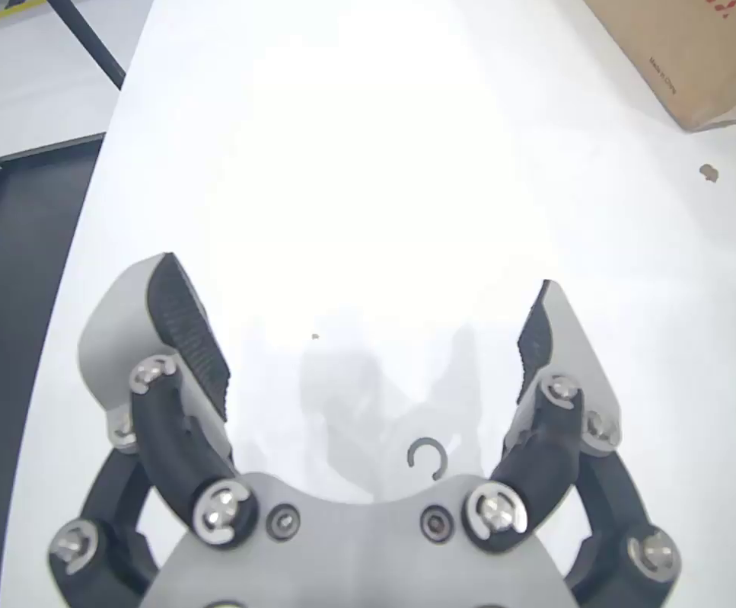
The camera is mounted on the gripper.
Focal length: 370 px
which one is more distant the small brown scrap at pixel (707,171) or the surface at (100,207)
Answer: the surface at (100,207)
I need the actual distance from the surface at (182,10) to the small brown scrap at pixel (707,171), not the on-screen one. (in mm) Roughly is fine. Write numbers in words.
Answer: four hundred fifty-one millimetres
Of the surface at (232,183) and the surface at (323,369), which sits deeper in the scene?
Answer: the surface at (232,183)
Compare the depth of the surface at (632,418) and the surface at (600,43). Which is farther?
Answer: the surface at (600,43)
